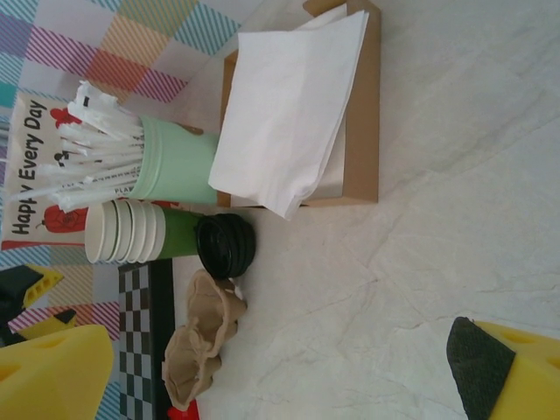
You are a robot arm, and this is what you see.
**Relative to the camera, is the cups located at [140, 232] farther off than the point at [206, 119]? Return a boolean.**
false

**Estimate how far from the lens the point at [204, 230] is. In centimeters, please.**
~48.8 centimeters

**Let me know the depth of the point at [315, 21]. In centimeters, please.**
~36.9 centimeters

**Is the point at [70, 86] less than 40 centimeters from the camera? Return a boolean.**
false

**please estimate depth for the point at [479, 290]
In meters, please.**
~0.268 meters

